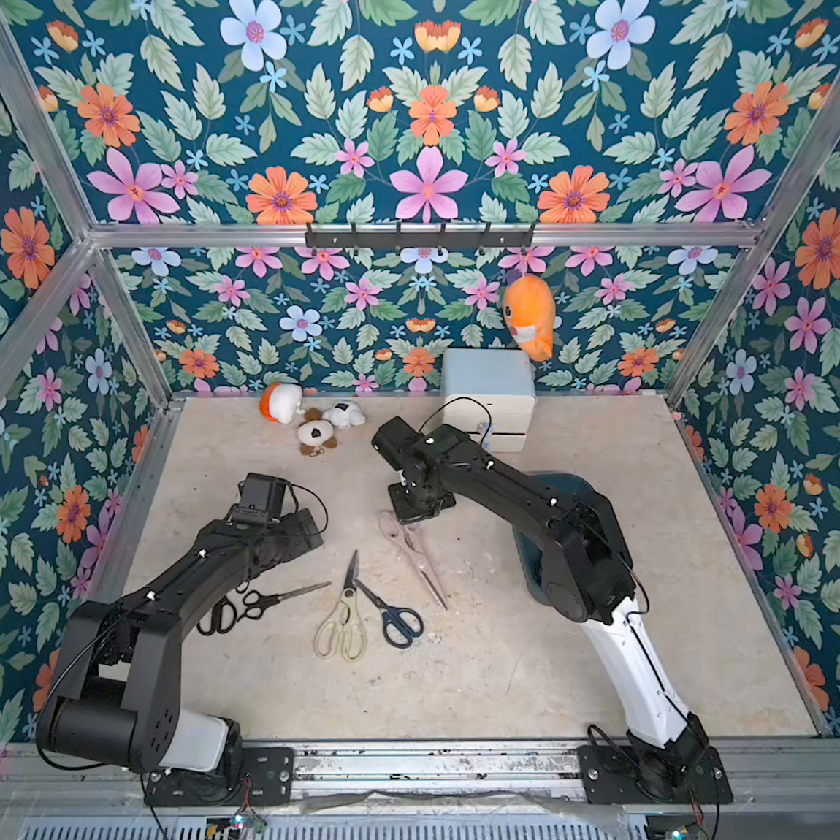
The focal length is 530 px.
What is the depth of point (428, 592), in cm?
91.4
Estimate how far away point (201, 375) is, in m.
1.228
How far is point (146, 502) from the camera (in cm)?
107.0
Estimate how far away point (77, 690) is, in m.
0.441
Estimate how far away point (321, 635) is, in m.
0.880
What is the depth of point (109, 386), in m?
1.077
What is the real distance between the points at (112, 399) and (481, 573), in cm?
80.4
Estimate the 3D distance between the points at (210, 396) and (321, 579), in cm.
55.6
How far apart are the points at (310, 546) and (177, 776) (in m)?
0.340
